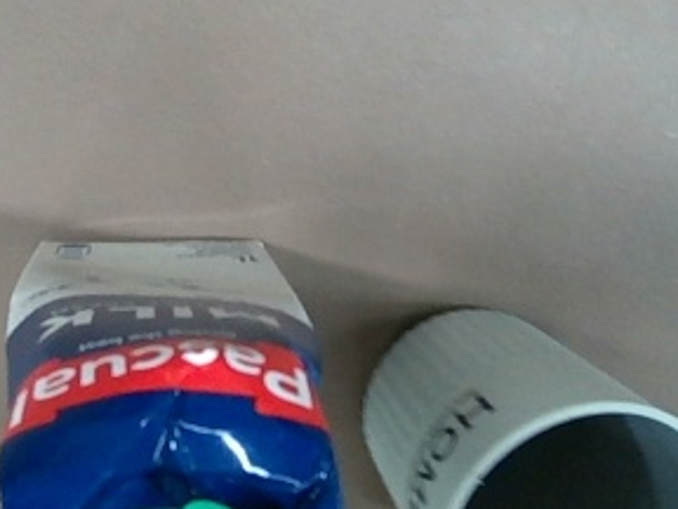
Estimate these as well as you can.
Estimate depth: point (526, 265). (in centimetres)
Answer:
33.4 cm
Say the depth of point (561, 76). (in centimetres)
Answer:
32.0 cm
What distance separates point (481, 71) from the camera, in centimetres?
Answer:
31.4 cm
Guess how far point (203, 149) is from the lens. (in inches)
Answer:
11.8 in
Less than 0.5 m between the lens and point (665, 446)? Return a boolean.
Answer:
True
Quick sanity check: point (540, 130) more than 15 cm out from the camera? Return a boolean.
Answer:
True
